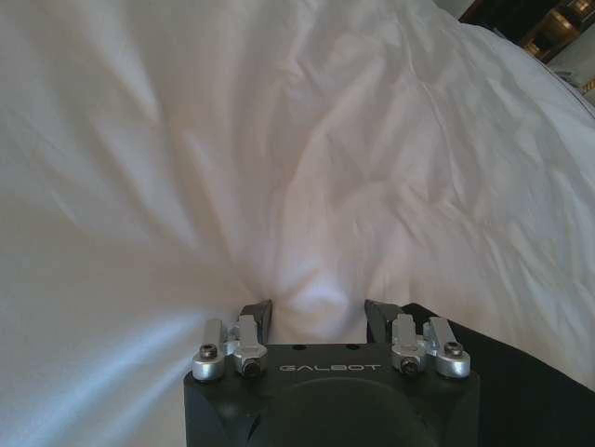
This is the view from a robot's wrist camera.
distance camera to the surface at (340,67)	0.413 m
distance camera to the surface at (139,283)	0.153 m
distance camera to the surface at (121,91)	0.194 m
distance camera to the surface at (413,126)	0.419 m
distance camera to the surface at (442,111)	0.501 m
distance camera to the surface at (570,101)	1.053 m
